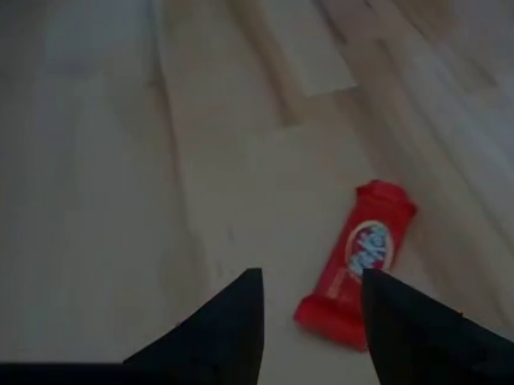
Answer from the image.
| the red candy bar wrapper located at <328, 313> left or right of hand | Right. |
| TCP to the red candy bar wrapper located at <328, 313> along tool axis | 0.058 m. |
